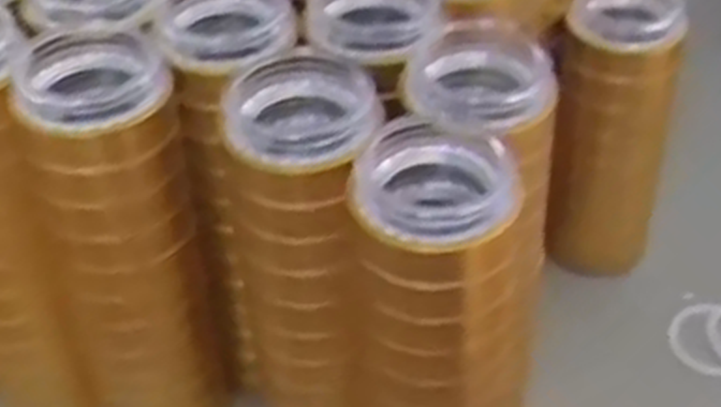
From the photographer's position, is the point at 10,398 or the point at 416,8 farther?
the point at 10,398

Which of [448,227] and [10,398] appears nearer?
[448,227]

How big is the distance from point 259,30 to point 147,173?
0.085 m

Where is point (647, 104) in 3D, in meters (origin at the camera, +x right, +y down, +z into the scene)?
(0.168, -0.058, 0.637)

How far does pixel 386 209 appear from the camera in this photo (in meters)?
0.419

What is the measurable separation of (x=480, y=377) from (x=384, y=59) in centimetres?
14.9

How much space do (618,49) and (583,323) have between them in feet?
0.685

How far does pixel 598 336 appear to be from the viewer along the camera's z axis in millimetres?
749

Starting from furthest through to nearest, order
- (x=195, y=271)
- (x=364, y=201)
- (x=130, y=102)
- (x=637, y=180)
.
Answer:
(x=637, y=180) > (x=195, y=271) > (x=130, y=102) > (x=364, y=201)

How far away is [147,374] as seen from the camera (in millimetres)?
574

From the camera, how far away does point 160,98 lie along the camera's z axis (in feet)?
1.587

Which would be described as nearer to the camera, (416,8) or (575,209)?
(416,8)

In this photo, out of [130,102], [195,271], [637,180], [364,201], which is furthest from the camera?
[637,180]

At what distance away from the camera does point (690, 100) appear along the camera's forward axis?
1.176 metres

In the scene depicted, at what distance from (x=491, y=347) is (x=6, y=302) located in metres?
0.258

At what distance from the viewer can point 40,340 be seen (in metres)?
0.593

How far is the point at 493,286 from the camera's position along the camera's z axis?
450mm

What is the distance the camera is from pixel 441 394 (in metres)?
0.476

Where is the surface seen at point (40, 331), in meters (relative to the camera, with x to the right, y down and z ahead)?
(-0.167, 0.067, 0.590)

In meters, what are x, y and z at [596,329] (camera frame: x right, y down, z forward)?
(0.162, 0.086, 0.749)

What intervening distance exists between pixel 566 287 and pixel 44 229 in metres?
0.366

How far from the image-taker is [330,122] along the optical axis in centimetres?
49.1
